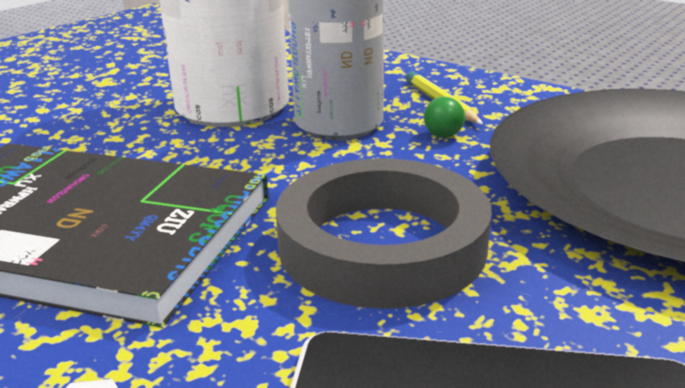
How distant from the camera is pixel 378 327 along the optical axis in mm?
298

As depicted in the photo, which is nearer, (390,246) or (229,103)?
(390,246)

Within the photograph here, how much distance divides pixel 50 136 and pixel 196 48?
0.413ft

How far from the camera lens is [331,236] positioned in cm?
31.9

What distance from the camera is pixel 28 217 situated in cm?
35.6

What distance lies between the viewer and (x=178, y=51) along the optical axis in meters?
0.48

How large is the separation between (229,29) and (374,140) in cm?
12.3

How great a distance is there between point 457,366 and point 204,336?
108 mm

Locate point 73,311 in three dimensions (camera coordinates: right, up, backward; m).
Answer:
(-0.122, -0.053, -0.313)

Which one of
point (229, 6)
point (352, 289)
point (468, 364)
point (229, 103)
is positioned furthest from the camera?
point (229, 103)

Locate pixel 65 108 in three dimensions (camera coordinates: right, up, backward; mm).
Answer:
(-217, 67, -541)

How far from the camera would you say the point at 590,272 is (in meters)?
0.33

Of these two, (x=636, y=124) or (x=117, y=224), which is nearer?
(x=117, y=224)

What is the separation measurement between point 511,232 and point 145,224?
0.19 m

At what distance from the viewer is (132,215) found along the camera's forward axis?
1.168ft

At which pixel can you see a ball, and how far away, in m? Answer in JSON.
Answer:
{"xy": [444, 117], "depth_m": 0.458}

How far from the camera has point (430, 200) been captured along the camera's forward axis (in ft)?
1.23

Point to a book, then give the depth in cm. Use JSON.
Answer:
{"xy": [115, 229], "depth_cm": 34.3}

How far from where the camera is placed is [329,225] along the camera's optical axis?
37.5 cm
